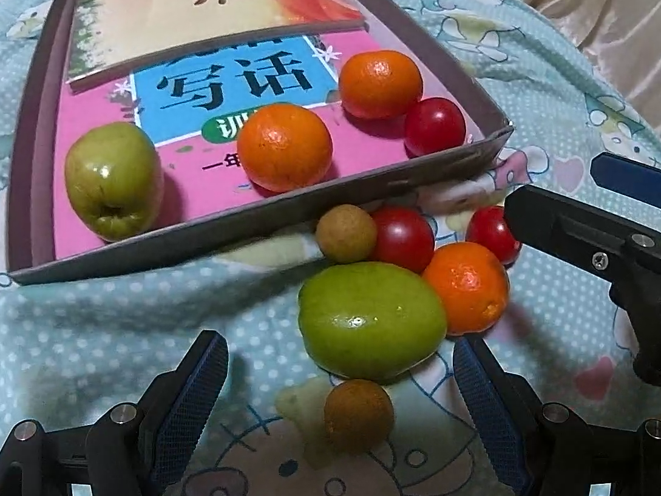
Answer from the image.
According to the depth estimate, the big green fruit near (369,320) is 12 centimetres from the camera.
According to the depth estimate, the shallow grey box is 12 centimetres from the camera.
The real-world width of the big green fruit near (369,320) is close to 5 centimetres.
